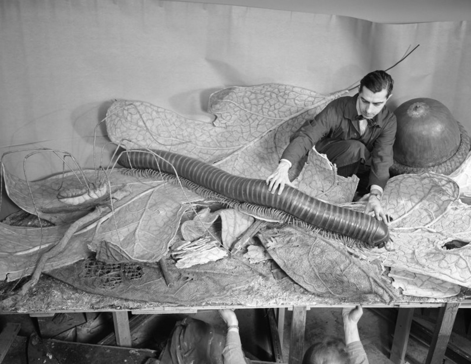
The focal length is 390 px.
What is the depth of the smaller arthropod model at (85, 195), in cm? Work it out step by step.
Edge pixels: (58, 199), (107, 187)
Actual size ≈ 34.4 cm
Apparent size = sqrt((107 - 58)^2 + (199 - 187)^2) = 50 px
Depth = focal length * actual size / apparent size = 390 * 34.4 / 50 = 268.3 cm
